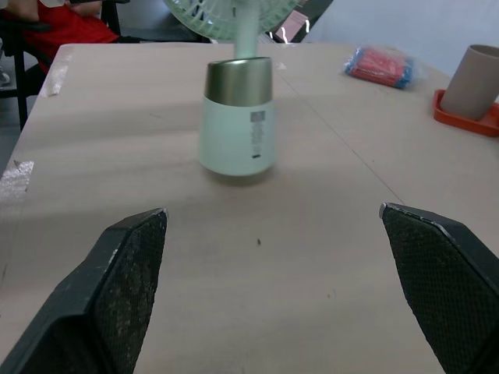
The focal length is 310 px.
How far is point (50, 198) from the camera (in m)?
0.28
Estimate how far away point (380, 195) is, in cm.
32.3
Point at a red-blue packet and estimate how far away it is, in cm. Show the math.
Position in the image: (383, 64)
Opposite edges: (351, 58), (413, 74)
Span in pixels = √((413 - 351)² + (74 - 58)²) = 64 px
Physical span ≈ 12.1 cm
Distance = focal length × physical span / span in pixels = 310 × 12.1 / 64 = 58.6 cm
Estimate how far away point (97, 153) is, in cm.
33.6
